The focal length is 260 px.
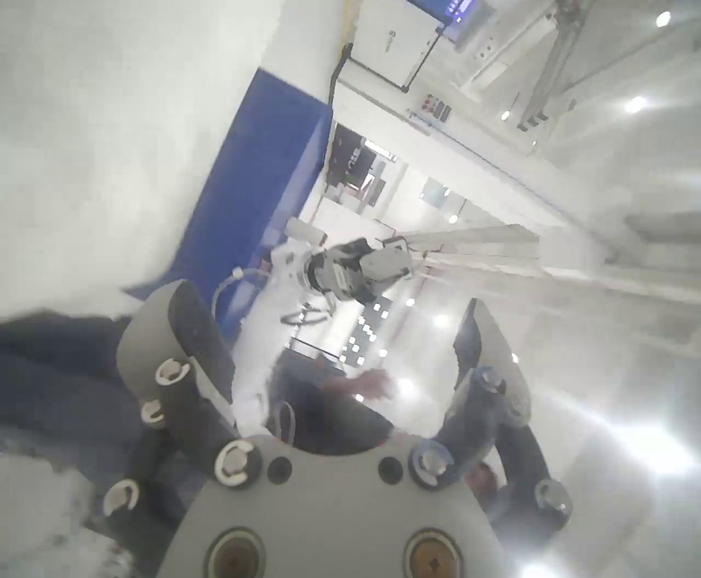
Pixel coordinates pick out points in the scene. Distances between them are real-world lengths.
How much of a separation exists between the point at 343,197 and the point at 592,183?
5.17m

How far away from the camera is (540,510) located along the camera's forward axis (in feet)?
0.20

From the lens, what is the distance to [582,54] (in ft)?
10.60

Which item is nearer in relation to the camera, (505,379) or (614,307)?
(505,379)

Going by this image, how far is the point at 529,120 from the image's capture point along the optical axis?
3.75 meters

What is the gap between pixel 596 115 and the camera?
3.60m

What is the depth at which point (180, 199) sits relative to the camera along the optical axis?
0.48m

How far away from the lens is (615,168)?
358.4 centimetres

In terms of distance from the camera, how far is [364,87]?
376.2 cm

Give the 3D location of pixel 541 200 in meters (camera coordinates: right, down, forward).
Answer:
(3.231, -1.414, 4.068)

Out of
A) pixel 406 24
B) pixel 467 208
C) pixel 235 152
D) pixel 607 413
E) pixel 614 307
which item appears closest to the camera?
pixel 235 152

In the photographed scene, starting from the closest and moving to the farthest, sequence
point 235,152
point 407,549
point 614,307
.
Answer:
1. point 407,549
2. point 235,152
3. point 614,307

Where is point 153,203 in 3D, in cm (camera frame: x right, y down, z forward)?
(-29.9, -13.5, 40.5)

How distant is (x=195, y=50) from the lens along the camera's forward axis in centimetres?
33.3

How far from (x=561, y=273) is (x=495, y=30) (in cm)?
407.0

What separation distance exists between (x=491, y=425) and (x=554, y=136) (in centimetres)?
601.0

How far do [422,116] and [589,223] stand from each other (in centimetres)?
326.4

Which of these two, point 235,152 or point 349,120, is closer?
point 235,152

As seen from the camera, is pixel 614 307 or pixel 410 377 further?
pixel 410 377

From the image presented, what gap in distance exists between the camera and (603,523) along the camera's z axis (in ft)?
9.90

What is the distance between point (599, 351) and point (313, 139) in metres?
5.32

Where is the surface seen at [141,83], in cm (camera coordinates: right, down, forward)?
(-23.1, -23.7, 28.0)

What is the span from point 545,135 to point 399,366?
5812mm
